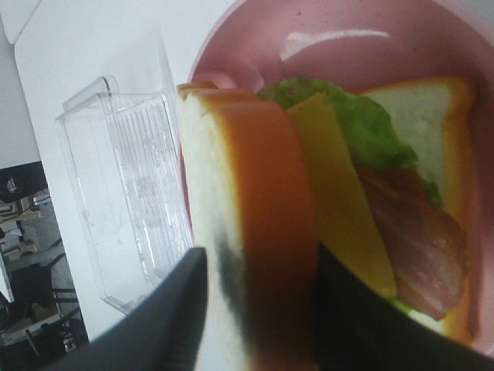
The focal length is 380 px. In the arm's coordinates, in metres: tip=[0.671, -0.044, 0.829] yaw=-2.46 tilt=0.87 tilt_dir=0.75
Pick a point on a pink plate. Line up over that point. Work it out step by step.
Pink plate: at (359, 44)
Going straight down, the gripper lands at: (324, 229)
Gap right in the image ≈ -0.023 m (measured in the arm's xy plane; from this camera angle, the point appears right of the landing spot)
Gap up in the image ≈ 0.060 m
Image right, in the arm's axes = (cos(yaw), sin(yaw)) = (cos(-2.46), sin(-2.46)) = (-0.777, -0.630)
Image up, in the arm's axes = (-sin(yaw), cos(yaw)) = (0.630, -0.777)
Move = gap right × image right + gap up × image up = -0.023 × (-0.777, -0.630) + 0.060 × (0.630, -0.777) = (0.056, -0.032) m
New position = tip + move = (0.671, -0.044) + (0.056, -0.032) = (0.727, -0.076) m
Length of the move = √(0.056² + (-0.032)²) = 0.064 m
Already lined up (within 0.02 m)? 0.064 ≥ 0.02, so no
